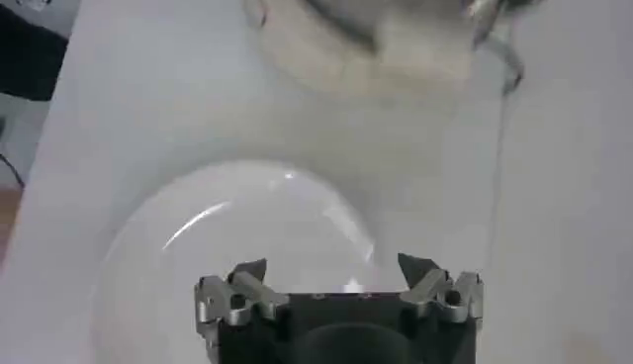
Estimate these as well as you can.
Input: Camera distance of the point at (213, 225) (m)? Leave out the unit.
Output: 0.364
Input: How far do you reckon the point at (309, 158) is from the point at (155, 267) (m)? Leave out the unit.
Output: 0.215
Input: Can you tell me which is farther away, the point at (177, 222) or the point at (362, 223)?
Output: point at (362, 223)
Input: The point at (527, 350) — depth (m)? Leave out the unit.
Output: 0.395
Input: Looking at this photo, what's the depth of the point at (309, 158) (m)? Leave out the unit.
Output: 0.414
